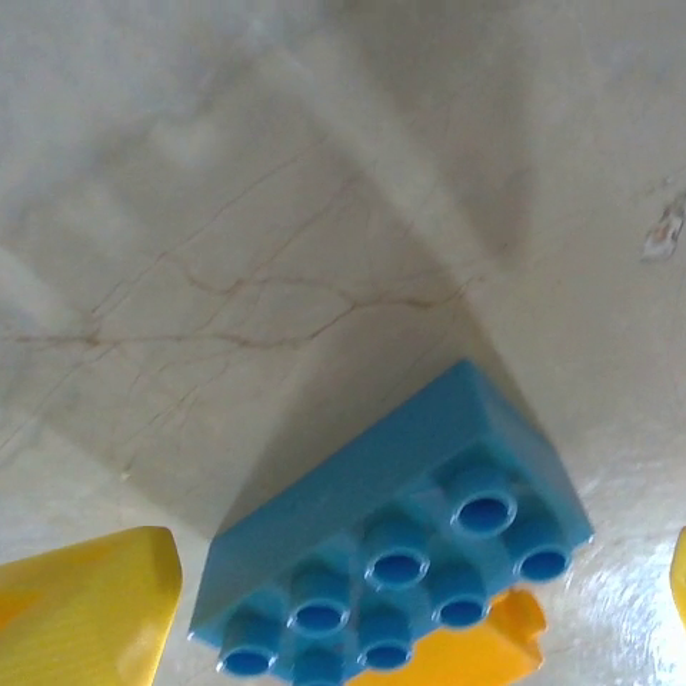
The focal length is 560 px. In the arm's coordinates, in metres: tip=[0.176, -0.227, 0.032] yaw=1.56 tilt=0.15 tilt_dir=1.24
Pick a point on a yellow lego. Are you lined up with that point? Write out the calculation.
Yellow lego: pixel (472, 650)
Going straight down, the gripper lands at: (425, 557)
Offset right in the image: about 0.009 m
Offset up in the image: about -0.030 m
Image right, in the arm's axes = (cos(yaw), sin(yaw)) = (cos(1.56), sin(1.56)) = (0.011, 1.000)
Image up, in the arm's axes = (-sin(yaw), cos(yaw)) = (-1.000, 0.011)
Move = offset right * image right + offset up * image up = 0.009 * (0.011, 1.000) + (-0.030) * (-1.000, 0.011) = (0.030, 0.009) m
Goal = tip + move = (0.176, -0.227) + (0.030, 0.009) = (0.206, -0.218) m
Distance to move = sqrt(0.030^2 + 0.009^2) = 0.031 m
Lined up (within 0.02 m)? 0.031 >= 0.02, so no
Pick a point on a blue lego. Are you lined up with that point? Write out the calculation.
Blue lego: pixel (392, 565)
Going straight down, the gripper lands at: (425, 557)
Offset right in the image: about -0.005 m
Offset up in the image: about 0.005 m
Image right, in the arm's axes = (cos(yaw), sin(yaw)) = (cos(1.56), sin(1.56)) = (0.011, 1.000)
Image up, in the arm's axes = (-sin(yaw), cos(yaw)) = (-1.000, 0.011)
Move = offset right * image right + offset up * image up = -0.005 * (0.011, 1.000) + 0.005 * (-1.000, 0.011) = (-0.005, -0.005) m
Goal = tip + move = (0.176, -0.227) + (-0.005, -0.005) = (0.171, -0.232) m
Distance to move = sqrt((-0.005)^2 + (-0.005)^2) = 0.007 m
Lined up (within 0.02 m)? 0.007 < 0.02, so yes
